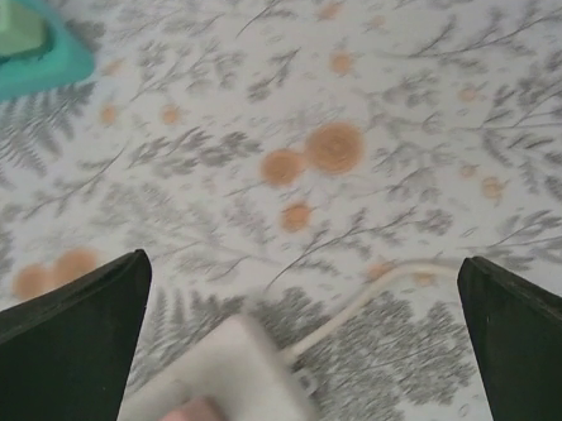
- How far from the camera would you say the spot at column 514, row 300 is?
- 11 cm
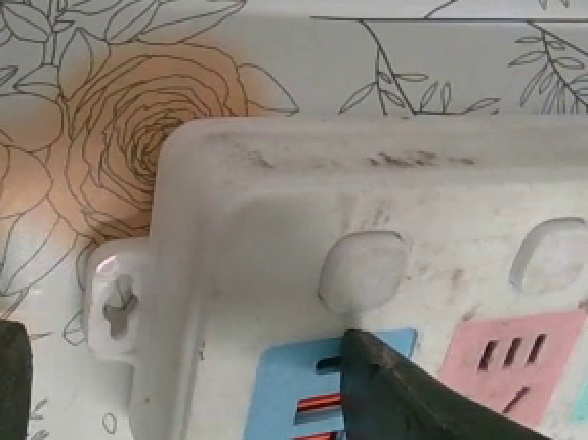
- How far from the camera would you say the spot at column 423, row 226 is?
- 14 cm
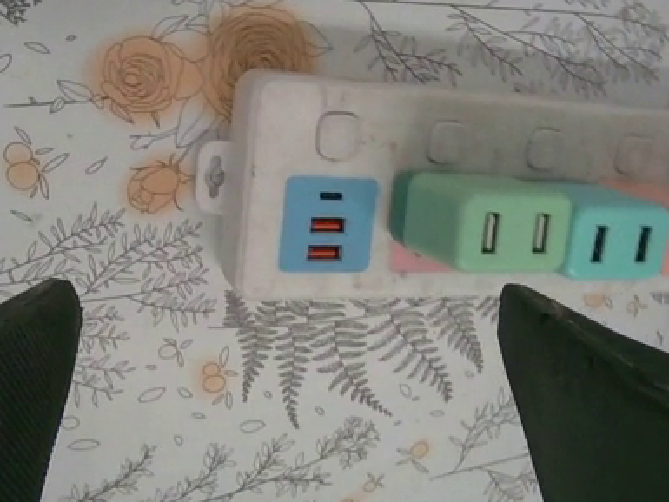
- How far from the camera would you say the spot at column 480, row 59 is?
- 27 cm
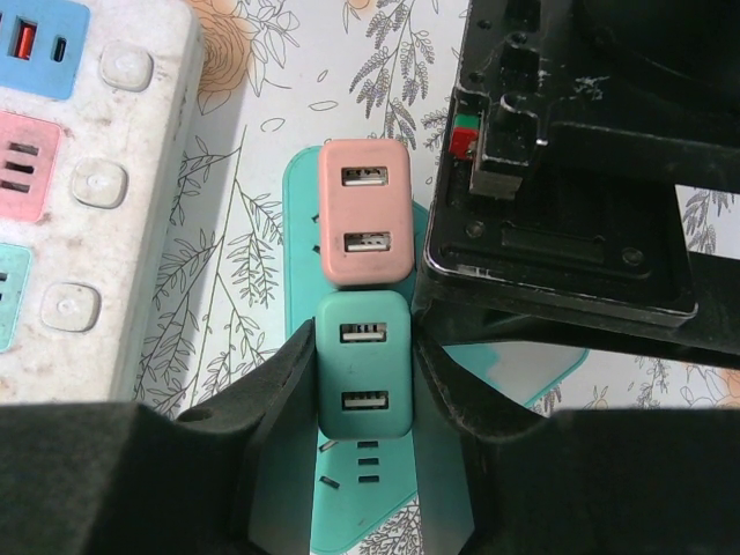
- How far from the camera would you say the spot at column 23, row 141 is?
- 15 cm
